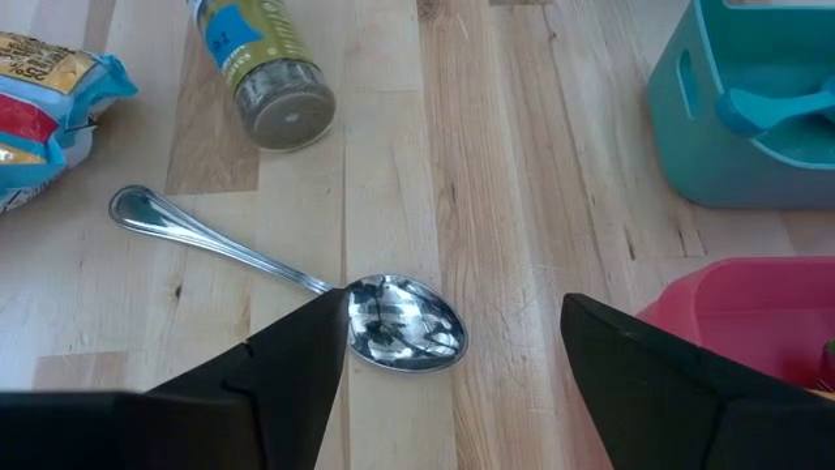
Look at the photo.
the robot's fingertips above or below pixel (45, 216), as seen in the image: below
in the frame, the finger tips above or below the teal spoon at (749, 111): below
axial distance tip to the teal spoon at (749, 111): 0.062 m
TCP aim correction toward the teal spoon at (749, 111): 0.109 m to the right, then 0.044 m up
